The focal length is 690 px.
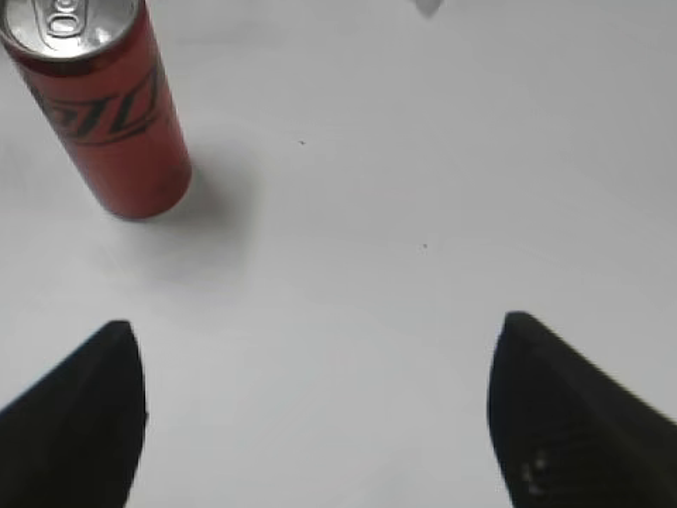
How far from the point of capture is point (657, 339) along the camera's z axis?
1.166 ft

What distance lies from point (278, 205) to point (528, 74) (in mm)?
170

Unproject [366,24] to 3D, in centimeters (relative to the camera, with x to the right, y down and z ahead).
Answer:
(1.7, -14.0, 42.0)

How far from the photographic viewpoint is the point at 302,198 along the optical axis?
0.376 m

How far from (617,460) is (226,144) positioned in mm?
333

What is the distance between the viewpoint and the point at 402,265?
1.196 feet

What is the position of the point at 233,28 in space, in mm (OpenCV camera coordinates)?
(-64, -136, 415)

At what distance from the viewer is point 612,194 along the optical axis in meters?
0.385

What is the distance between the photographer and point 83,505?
94mm

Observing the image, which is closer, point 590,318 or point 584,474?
point 584,474

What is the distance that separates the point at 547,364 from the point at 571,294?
0.913ft

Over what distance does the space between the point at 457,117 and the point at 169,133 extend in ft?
0.549

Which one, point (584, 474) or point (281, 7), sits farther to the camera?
point (281, 7)

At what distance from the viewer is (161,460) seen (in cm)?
32.5

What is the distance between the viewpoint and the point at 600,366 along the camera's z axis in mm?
350

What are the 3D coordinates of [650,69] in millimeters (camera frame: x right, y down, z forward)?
(187, -110, 416)

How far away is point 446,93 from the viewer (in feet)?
1.327

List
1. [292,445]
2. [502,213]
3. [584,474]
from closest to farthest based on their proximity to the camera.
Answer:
[584,474]
[292,445]
[502,213]

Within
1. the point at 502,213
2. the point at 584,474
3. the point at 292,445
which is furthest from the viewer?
the point at 502,213

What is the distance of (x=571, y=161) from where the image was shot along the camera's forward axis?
391mm

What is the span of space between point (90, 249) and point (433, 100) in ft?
0.684

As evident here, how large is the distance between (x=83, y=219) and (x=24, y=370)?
0.269ft

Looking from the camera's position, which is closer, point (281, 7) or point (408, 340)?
point (408, 340)
